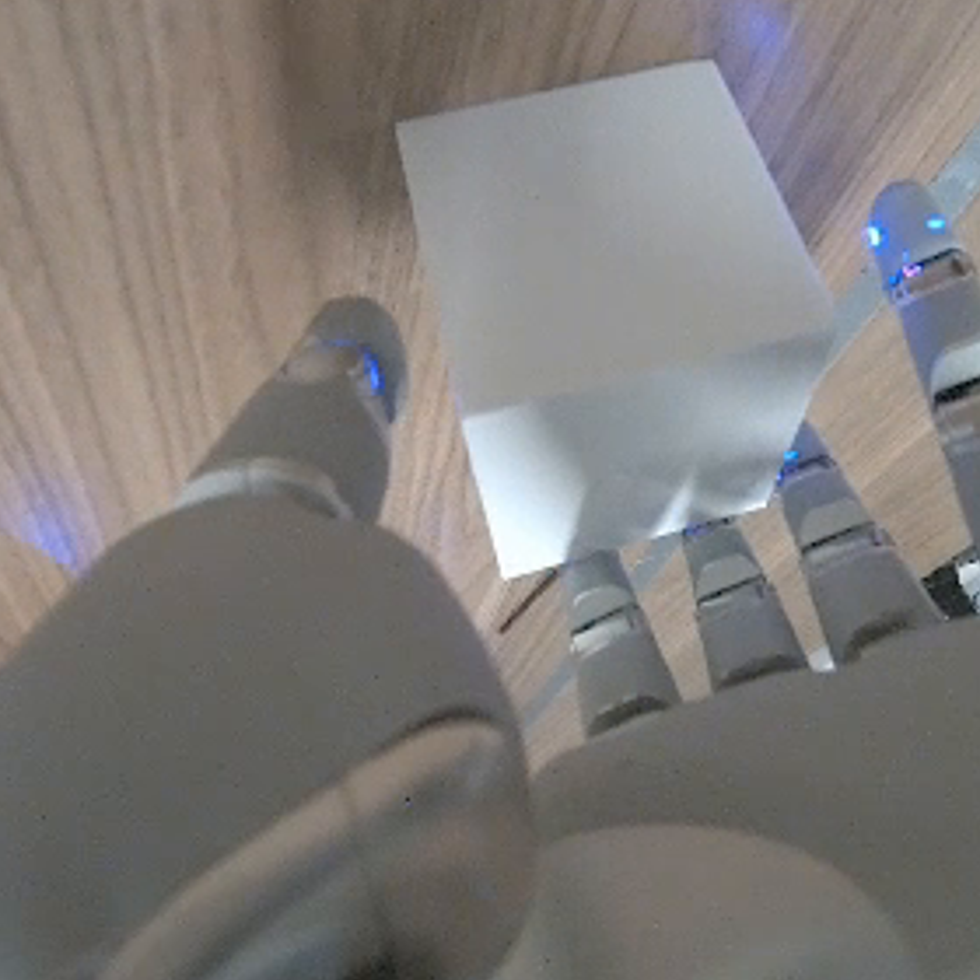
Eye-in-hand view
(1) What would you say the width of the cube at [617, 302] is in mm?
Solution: 65 millimeters.
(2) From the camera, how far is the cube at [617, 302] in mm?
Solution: 134 millimeters.
